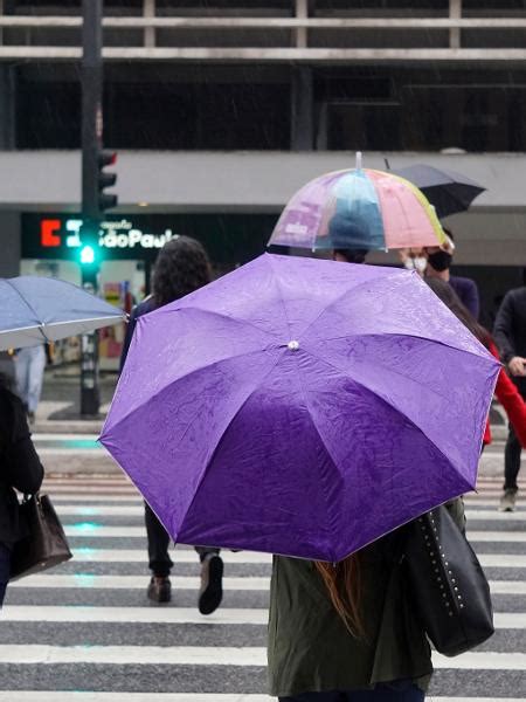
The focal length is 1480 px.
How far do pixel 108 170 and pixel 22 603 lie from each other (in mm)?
16987

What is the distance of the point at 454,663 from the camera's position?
22.3ft

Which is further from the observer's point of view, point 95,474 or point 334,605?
point 95,474

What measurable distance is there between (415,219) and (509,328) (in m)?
3.85

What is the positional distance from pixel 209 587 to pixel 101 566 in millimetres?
2006

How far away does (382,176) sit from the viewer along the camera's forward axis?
25.7 ft

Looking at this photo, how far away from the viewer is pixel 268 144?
92.0 ft

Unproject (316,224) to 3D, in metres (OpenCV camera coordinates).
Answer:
(0.27, -0.65, 7.54)

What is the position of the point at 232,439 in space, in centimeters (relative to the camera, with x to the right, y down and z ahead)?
(-7, 19, 313)

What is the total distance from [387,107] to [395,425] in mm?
24841

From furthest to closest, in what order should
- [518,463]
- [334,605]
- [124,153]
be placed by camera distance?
[124,153], [518,463], [334,605]

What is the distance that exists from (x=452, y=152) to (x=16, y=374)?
982 centimetres

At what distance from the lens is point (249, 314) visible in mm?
3365

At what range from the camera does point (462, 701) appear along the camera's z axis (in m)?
6.12

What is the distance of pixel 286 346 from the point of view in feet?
10.5

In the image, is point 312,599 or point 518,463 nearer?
point 312,599

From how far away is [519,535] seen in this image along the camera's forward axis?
1065 centimetres

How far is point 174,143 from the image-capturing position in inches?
1100

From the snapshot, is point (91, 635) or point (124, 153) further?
point (124, 153)

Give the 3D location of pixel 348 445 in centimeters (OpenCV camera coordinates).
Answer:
(18, 20, 311)

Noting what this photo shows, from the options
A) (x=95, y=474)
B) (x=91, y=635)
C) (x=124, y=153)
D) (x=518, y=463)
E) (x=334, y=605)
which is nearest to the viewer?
(x=334, y=605)

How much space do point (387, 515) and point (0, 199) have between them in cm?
2273

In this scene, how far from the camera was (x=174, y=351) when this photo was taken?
135 inches
